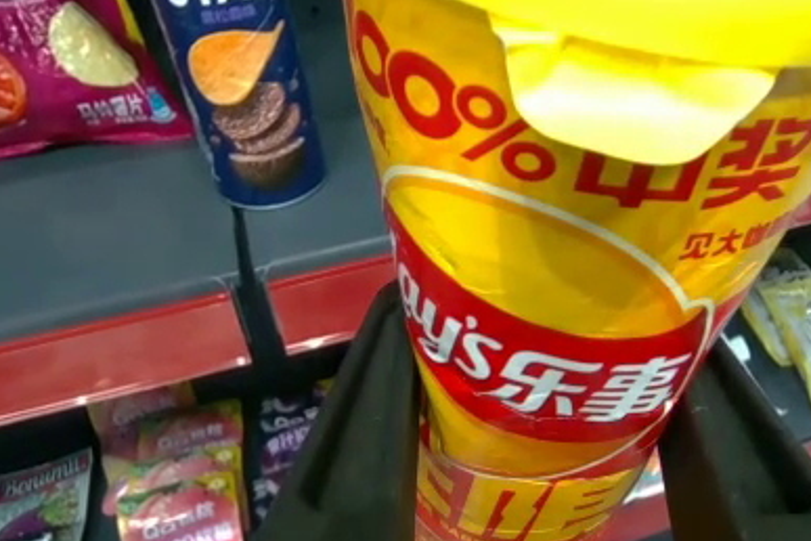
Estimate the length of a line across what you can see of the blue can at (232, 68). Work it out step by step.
Actual size ≈ 5.7 cm
Edge pixels: (183, 81), (295, 53)
Apparent size = √((295 - 183)² + (81 - 53)²) = 115 px
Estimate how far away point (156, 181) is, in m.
0.41
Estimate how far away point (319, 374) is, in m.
0.81
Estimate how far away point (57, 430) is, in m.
0.77
